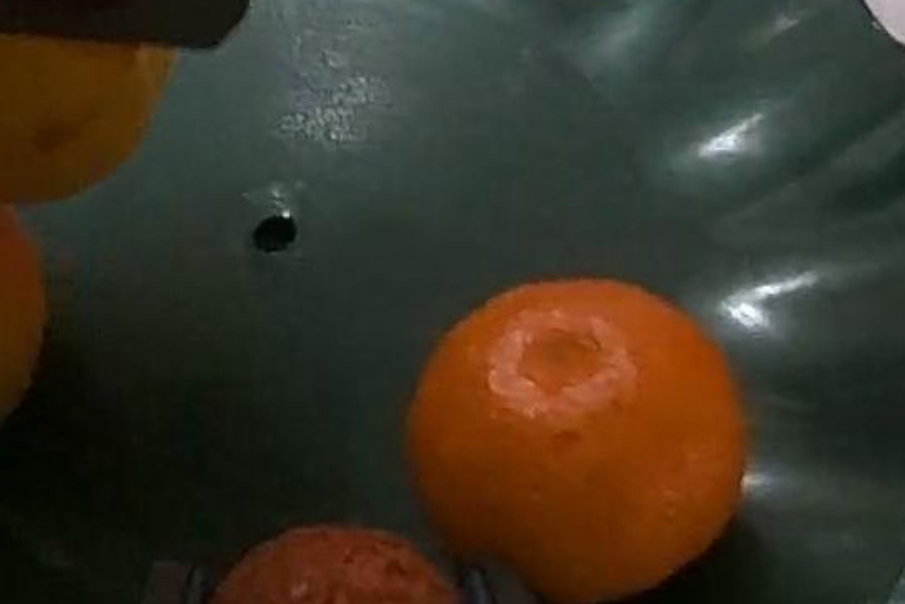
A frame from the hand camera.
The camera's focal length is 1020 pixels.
For a 20 mm opening, is the tangerine seen at 574,431 narrow enough? (Y/N)
N.
Distance of the dark green wavy plate seen at 518,49 relative to the tangerine seen at 574,431?
103 mm.
I want to know how far the dark green wavy plate seen at 518,49 is from the camera.
198 mm.
